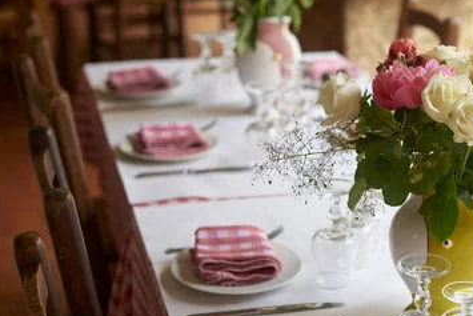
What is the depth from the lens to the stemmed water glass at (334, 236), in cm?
179.1
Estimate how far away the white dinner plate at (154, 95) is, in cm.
286.3
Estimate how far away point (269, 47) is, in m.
2.74
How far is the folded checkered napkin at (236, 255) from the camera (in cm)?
179.5
